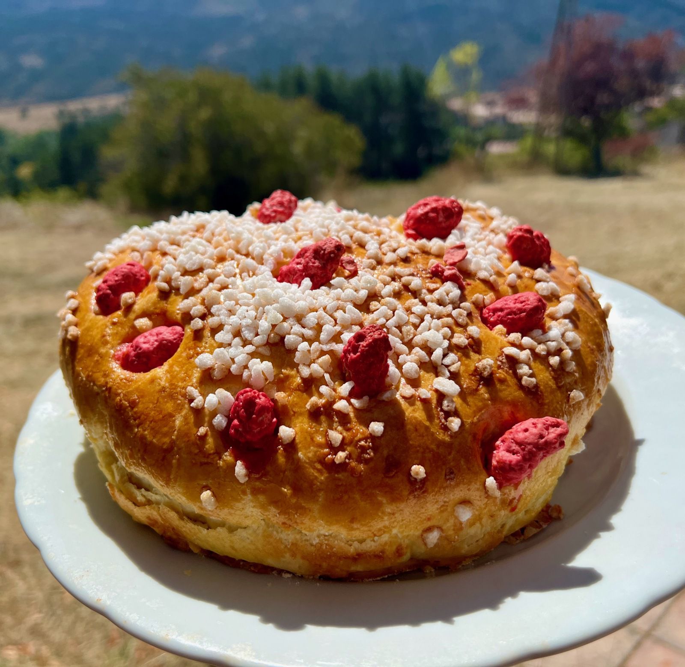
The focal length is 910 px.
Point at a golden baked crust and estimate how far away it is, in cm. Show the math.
Position in the image: (303, 467)
Edge pixels: (68, 385), (599, 405)
Span in pixels = sqrt((599 - 68)**2 + (405 - 385)**2) = 531 px
Real span ~ 19.0 cm
Distance = focal length * real span / span in pixels = 910 * 19.0 / 531 = 32.6 cm
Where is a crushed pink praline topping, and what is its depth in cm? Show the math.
Position in the image: (526, 449)
Edge pixels: (492, 475), (562, 419)
Span in pixels = sqrt((562 - 492)**2 + (475 - 419)**2) = 90 px
Real span ~ 3.1 cm
Distance = focal length * real span / span in pixels = 910 * 3.1 / 90 = 31.3 cm
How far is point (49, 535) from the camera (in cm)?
32.9
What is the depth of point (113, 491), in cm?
34.4
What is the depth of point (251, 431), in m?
0.310
